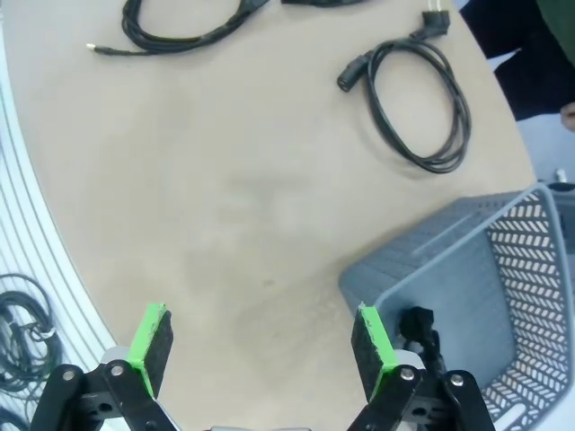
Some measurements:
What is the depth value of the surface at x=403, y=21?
34.7 centimeters.
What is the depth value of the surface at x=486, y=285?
37.2 centimeters.
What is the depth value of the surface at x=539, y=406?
28.6 centimeters.
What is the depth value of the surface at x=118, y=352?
9.3 centimeters.
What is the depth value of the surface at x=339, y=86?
33.2 centimeters.
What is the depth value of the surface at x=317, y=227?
34.6 centimeters.
